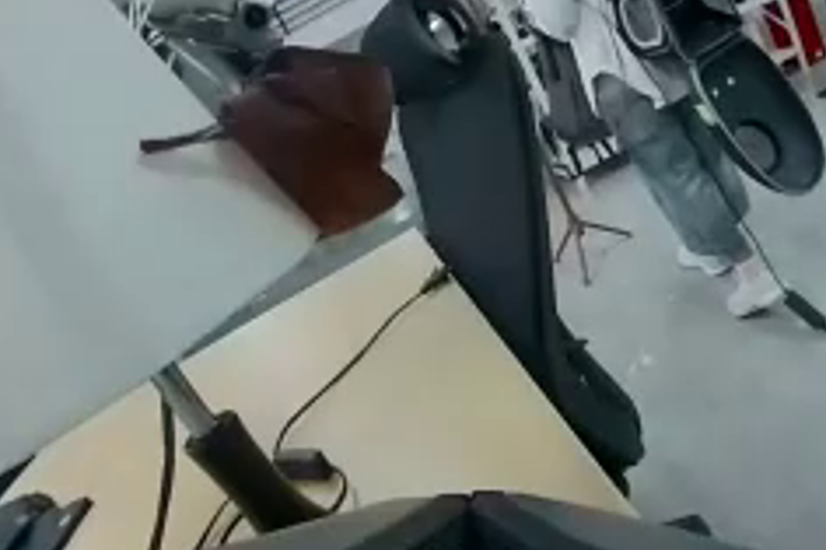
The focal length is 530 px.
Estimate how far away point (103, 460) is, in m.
0.69
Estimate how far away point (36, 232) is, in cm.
14.7
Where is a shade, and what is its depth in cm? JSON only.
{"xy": [26, 215], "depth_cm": 14.7}
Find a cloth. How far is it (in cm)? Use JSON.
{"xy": [316, 131], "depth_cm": 23.0}
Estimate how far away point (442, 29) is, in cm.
62.2
